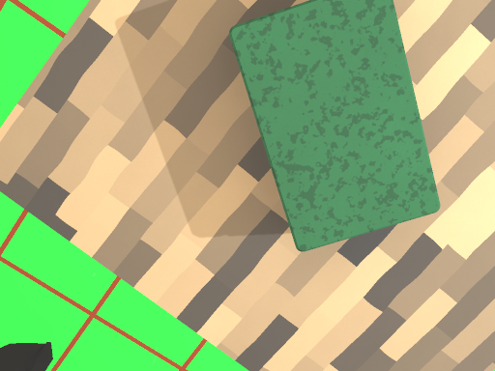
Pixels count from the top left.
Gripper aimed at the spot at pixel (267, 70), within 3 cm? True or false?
false
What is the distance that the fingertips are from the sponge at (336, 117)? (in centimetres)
11.3
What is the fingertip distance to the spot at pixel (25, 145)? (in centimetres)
17.1
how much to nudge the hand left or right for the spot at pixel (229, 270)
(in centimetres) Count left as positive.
2.0
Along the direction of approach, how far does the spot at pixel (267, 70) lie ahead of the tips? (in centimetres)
10.5
